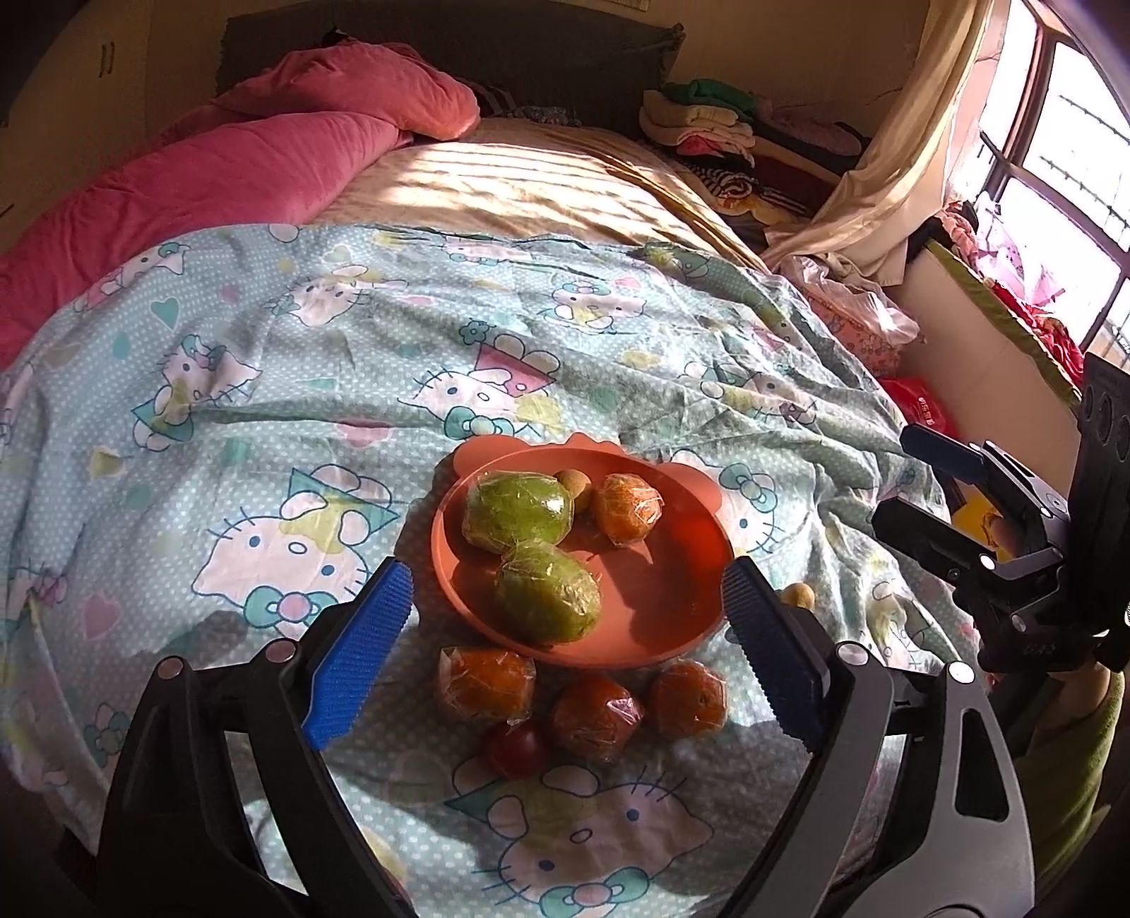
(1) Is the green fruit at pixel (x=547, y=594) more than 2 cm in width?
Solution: yes
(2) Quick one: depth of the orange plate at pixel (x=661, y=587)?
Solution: Looks like 22.7 cm.
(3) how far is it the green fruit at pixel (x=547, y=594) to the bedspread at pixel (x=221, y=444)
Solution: It's about 22.0 cm.
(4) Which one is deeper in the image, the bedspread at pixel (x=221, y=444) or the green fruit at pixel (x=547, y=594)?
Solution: The bedspread, it's more distant.
